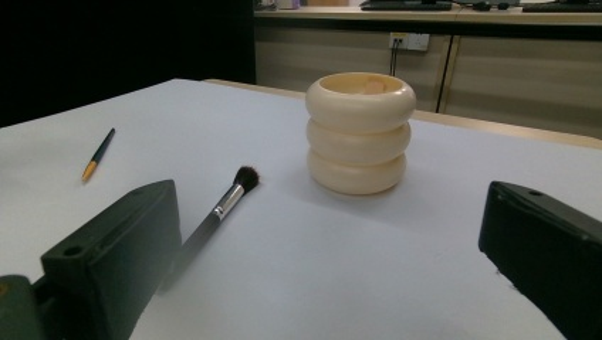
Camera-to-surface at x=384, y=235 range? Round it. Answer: 0.25 metres
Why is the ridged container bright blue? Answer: It isn't blue; it's cream.
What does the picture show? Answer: A robot gripper's dark fingers frame a white table holding a ridged cream container and two thin items, one of them a dark-bristled brush.
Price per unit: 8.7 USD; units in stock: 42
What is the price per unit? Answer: The price per unit is 8.7 USD.
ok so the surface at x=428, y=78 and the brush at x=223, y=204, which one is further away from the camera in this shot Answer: The surface at x=428, y=78
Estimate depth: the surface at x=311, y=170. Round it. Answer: 0.32 metres
